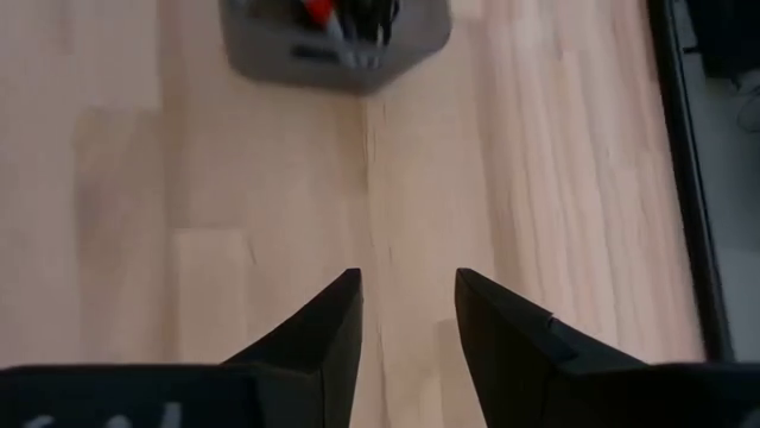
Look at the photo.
Tell me if the tray at [267, 48] is further right than the fingers. Return a boolean. false
Need the vertical delta between the gripper's pointing axis and the tray at [267, 48] in end-effector coordinates. Give it in metres. up 0.070 m
How far away along the pointing direction is the tray at [267, 48] from the gripper fingertips, in metres? about 0.155 m
